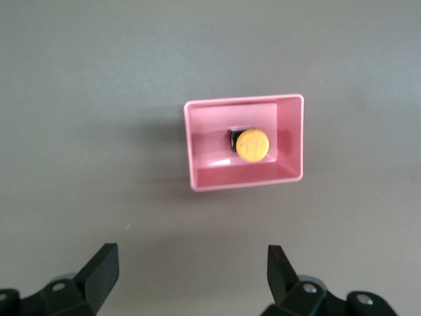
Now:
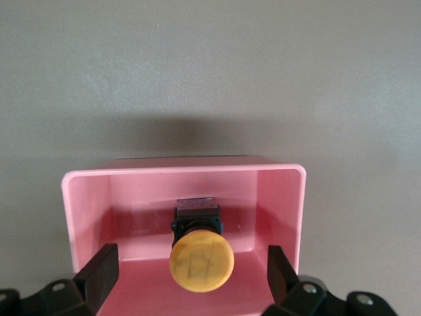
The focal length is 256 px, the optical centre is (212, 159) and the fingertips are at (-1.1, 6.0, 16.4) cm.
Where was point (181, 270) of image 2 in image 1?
[243, 149]
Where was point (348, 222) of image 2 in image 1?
[337, 142]
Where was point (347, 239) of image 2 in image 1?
[337, 153]
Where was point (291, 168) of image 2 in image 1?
[295, 96]
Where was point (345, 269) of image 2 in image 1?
[337, 172]
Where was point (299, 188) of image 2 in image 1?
[300, 110]
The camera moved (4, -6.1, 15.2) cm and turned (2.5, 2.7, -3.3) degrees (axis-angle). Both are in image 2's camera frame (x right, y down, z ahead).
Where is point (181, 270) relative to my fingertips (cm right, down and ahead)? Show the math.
Same point in image 1: (243, 149)
Lens distortion: small
With the camera's turn undone = (243, 149) rotated by (-2.5, -2.7, 3.3) degrees = (231, 162)
Shift in y = 162 - 270 = -108 px
Pixels from centre = 162 - 159 = 3 px
Depth = (focal length * move down - pixels from centre * move ahead) / shift = (256 * (-6.1) - 3 * 15.2) / (-108) = (-1561.6 - 45.6) / (-108) = -1607.2 / (-108) = 14.9 cm
Right of the camera = (x - centre x) * depth / focal length = (181 - 212) * 14.9 / 256 = -1.8 cm
Down from the camera = (y - centre y) * depth / focal length = (270 - 159) * 14.9 / 256 = 6.5 cm
Offset = (right, down, depth) - fingertips = (-1.8, 6.5, 14.9) - (-1.1, 6.0, 16.4) = (-0.7, 0.5, -1.5) cm
Between the fingers? yes
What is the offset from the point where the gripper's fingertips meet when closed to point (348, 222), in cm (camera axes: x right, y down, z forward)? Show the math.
Same point in image 1: (337, 142)
Lens distortion: small
With the camera's turn undone = (337, 142) rotated by (-2.5, -2.7, 3.3) degrees = (323, 160)
Shift in y = 160 - 222 = -62 px
Pixels from centre = 160 - 159 = 1 px
Depth = (focal length * move down - pixels from centre * move ahead) / shift = (256 * (-6.1) - 1 * 15.2) / (-62) = (-1561.6 - 15.2) / (-62) = -1576.8 / (-62) = 25.4 cm
Right of the camera ~ 13.7 cm
Down from the camera ~ 6.4 cm
Offset = (right, down, depth) - fingertips = (13.7, 6.4, 25.4) - (-1.1, 6.0, 16.4) = (14.8, 0.4, 9.0) cm
Between the fingers? no
